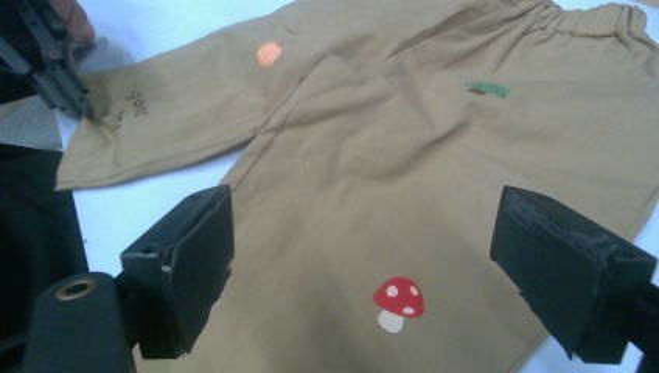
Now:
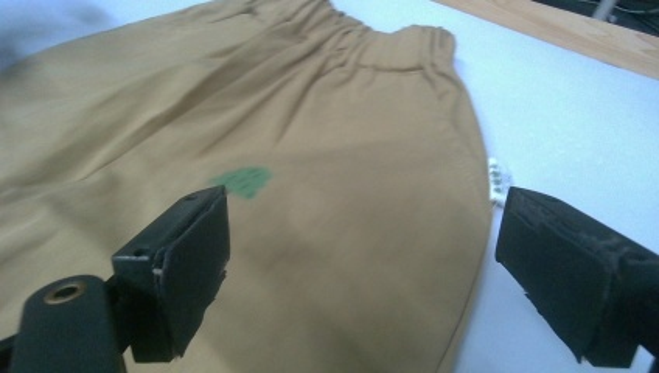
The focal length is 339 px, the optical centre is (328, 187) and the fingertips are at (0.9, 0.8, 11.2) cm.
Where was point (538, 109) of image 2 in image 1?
out of view
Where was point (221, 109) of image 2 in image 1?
[462, 38]
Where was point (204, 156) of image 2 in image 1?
[447, 68]
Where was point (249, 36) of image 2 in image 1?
out of view
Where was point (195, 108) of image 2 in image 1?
[448, 31]
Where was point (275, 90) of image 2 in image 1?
[497, 37]
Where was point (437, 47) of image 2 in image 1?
[634, 19]
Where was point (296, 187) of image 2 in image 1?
[529, 97]
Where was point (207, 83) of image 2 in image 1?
[457, 16]
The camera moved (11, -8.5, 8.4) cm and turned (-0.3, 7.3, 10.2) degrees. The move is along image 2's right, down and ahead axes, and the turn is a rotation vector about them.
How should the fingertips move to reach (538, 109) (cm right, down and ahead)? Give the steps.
Match in image 1: out of view, so can't triangulate
Depth by eye ≈ 20.2 cm
Right of the camera ≈ 12.7 cm
Down from the camera ≈ -4.7 cm
From the fingertips = (right, down, depth) − fingertips = (12.7, -4.7, 20.2) − (0.9, 0.8, 11.2) = (11.8, -5.5, 9.0) cm
Would closing now pinch that exact spot? no
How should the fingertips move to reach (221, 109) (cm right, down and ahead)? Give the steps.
Match in image 1: (462, 38)
Lens distortion: small
With the camera's turn undone = (462, 38) rotated by (0.3, -7.3, -10.2) degrees = (387, 24)
Parallax in x = 387 − 221 = 166 px
Pixels from centre = 387 − 328 = 59 px
Depth = (focal length × move right − pixels from centre × move ahead) / parallax = (339 × 11 − 59 × 8.4) / 166 = (3729 − 495.6) / 166 = 3233.4 / 166 = 19.5 cm
Right of the camera = (x − centre x) × depth / focal length = (221 − 328) × 19.5 / 339 = -6.2 cm
Down from the camera = (y − centre y) × depth / focal length = (109 − 187) × 19.5 / 339 = -4.5 cm
From the fingertips = (right, down, depth) − fingertips = (-6.2, -4.5, 19.5) − (0.9, 0.8, 11.2) = (-7.1, -5.3, 8.3) cm
Would closing now pinch that exact spot? no
